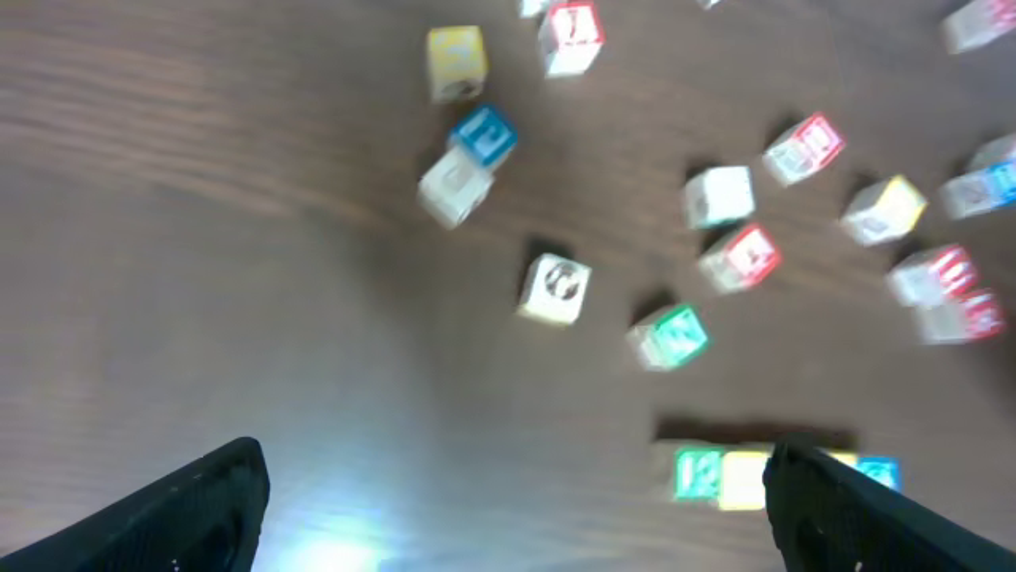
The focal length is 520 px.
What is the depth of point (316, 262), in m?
0.298
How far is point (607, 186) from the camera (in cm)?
34.3
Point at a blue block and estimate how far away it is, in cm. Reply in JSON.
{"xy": [484, 135], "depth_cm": 29.8}
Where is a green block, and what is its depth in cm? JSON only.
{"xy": [696, 459], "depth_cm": 29.7}
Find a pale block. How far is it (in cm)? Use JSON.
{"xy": [559, 277], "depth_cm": 29.5}
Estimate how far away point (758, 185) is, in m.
0.368
